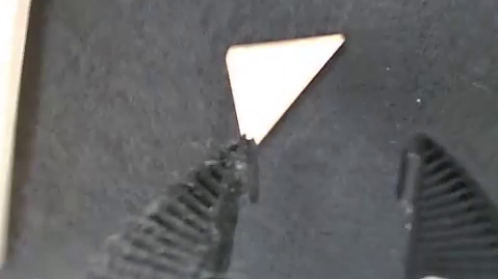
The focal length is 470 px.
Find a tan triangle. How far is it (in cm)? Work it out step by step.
Location: (270, 74)
Edge pixels: (243, 44), (301, 92)
Apparent size = √((301 − 243)² + (92 − 44)²) = 75 px
True size ≈ 2.2 cm
Distance from the camera = focal length × true size / apparent size = 470 × 2.2 / 75 = 13.8 cm
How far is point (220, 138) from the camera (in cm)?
15.5
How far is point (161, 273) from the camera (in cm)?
8.5
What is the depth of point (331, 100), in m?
0.15
